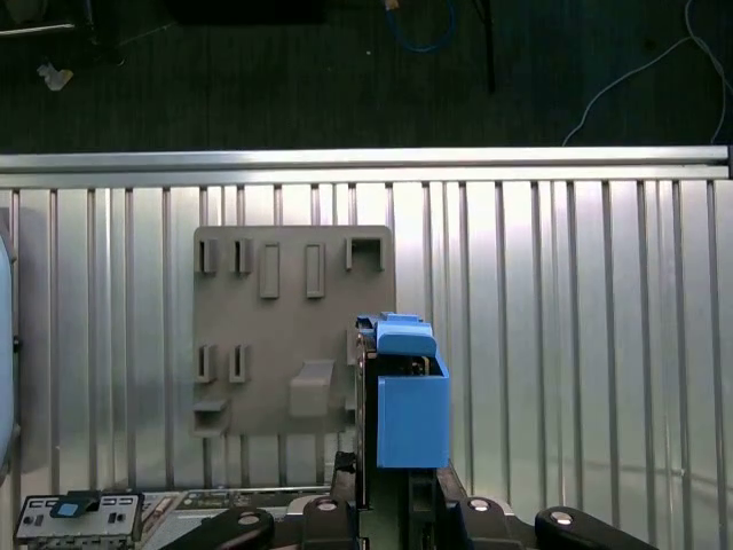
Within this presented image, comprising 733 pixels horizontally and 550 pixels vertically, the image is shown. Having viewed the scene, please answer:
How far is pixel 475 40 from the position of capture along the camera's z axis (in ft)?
4.295

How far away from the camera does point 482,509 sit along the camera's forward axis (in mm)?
109

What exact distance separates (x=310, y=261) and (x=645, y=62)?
1.395 metres

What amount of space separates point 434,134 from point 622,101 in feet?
1.883

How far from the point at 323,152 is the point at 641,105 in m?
1.270

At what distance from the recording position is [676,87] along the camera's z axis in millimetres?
1338

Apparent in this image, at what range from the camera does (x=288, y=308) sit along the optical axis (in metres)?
0.470

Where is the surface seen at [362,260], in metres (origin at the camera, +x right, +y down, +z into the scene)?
(-0.005, -0.021, 0.474)

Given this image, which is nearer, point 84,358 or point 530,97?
point 84,358

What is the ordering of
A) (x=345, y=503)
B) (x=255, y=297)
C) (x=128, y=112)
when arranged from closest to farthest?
(x=345, y=503) < (x=255, y=297) < (x=128, y=112)

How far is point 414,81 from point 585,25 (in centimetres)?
54.7

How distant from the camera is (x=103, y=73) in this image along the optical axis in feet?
4.173

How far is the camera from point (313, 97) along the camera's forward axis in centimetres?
128.8

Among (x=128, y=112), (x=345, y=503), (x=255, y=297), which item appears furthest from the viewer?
(x=128, y=112)

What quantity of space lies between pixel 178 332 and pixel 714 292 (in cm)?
58.5

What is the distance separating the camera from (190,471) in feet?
1.554

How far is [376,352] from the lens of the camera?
0.128 m

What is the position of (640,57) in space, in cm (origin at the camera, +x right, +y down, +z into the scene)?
(81.6, -66.4, 133.6)

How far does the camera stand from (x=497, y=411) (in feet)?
1.595

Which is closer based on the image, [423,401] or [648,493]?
[423,401]

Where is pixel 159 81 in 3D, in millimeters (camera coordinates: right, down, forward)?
(-589, -565, 1276)

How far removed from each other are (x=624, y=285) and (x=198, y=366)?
45.8 centimetres

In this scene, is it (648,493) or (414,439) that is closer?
(414,439)
